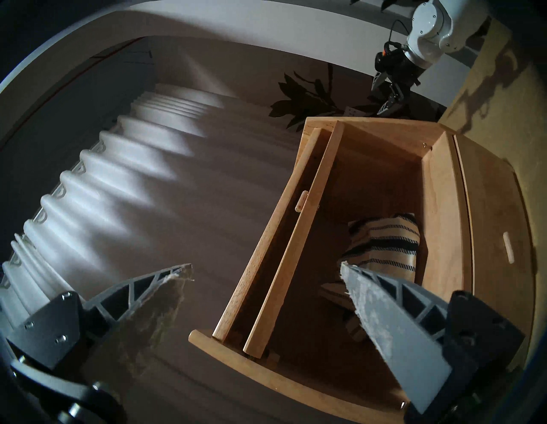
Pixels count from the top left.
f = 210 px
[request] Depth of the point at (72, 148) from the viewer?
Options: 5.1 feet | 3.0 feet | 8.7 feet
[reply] 8.7 feet
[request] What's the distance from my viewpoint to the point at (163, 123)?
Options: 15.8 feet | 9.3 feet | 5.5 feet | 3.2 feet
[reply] 5.5 feet
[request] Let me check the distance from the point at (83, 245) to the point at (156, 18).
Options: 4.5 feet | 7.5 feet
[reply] 4.5 feet
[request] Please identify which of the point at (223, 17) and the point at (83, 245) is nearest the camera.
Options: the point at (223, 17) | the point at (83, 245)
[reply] the point at (223, 17)
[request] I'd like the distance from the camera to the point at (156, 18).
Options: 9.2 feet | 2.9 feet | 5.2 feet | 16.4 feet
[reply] 2.9 feet
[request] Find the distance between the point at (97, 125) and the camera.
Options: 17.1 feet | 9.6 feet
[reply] 9.6 feet
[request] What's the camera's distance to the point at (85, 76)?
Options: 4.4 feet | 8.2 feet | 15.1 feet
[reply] 8.2 feet
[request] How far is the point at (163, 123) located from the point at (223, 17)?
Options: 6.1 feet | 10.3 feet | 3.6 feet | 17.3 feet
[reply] 3.6 feet
